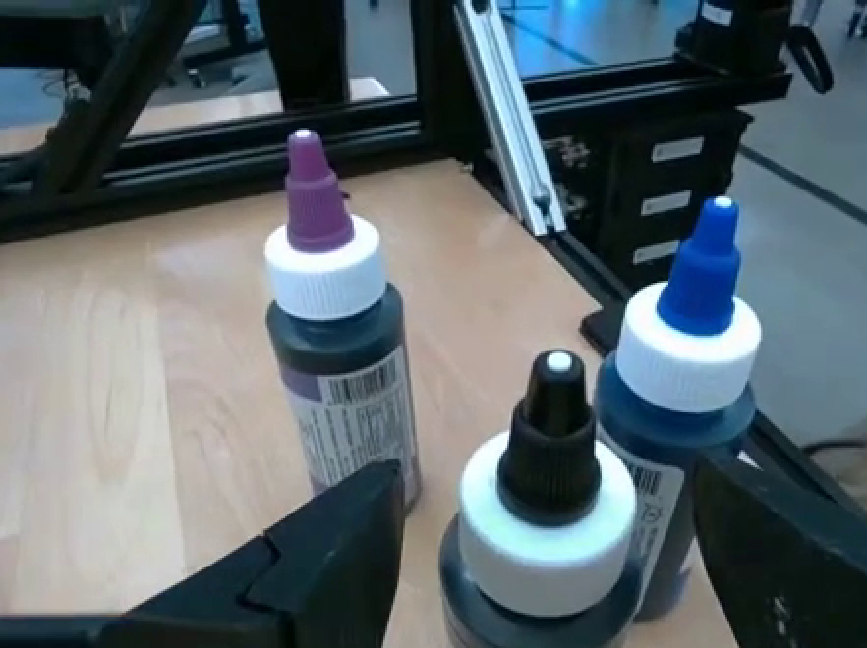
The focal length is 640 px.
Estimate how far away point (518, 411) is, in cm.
8.7
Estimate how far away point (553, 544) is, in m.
0.088
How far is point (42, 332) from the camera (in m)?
0.277
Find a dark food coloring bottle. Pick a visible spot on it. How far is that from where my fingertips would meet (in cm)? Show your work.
Where the fingertips would meet: at (544, 471), depth ~ 11.0 cm
Dark food coloring bottle: at (333, 317), depth ~ 14.7 cm
Forward = object depth - fingertip depth = 14.7 - 11.0 = 3.7 cm
Right of the fingertips ~ -4.5 cm
Down from the fingertips ~ -2.9 cm
Total distance = sqrt(forward**2 + right**2 + down**2) = sqrt(3.7**2 + (-4.5)**2 + (-2.9)**2) = 6.5 cm
